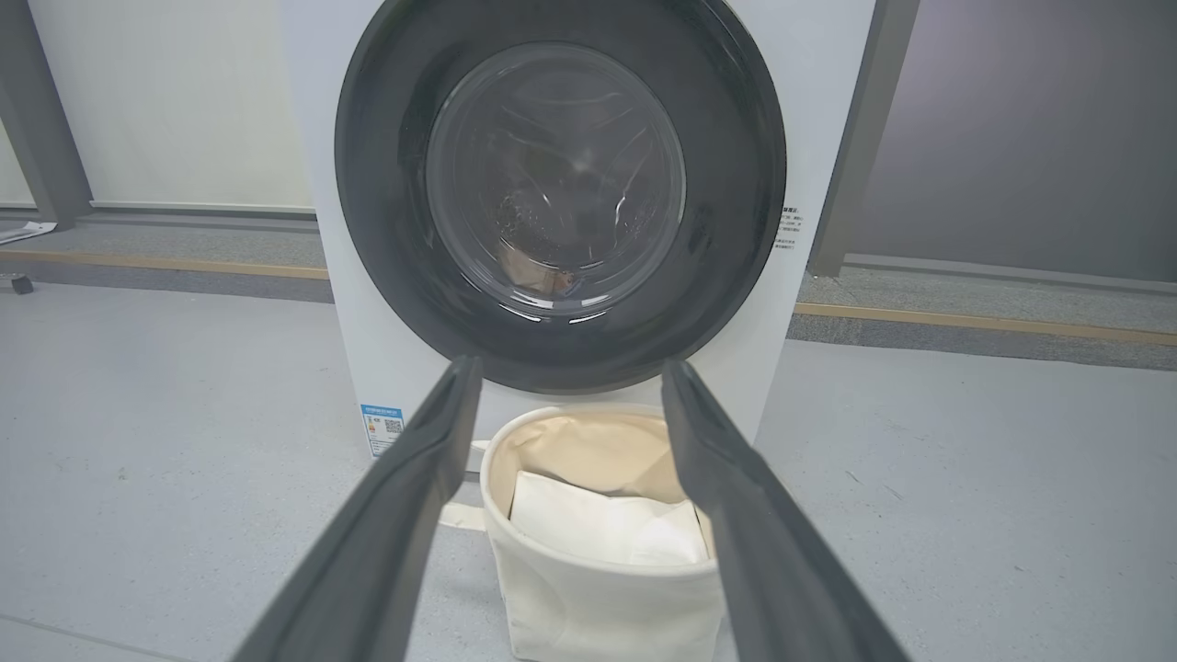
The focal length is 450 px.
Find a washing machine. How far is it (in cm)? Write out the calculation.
Location: (570, 148)
Endpoints: (319, 227), (815, 227)
Apparent size = 815 − 319 = 496 px
Physical size ≈ 58.9 cm
Depth = focal length × physical size / apparent size = 450 × 58.9 / 496 = 53.4 cm
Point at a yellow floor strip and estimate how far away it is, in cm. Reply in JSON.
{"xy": [263, 272], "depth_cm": 135.3}
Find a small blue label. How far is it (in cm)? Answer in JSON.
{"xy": [382, 416], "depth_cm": 70.2}
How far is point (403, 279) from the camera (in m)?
0.554
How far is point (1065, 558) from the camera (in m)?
0.654
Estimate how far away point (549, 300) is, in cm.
61.3
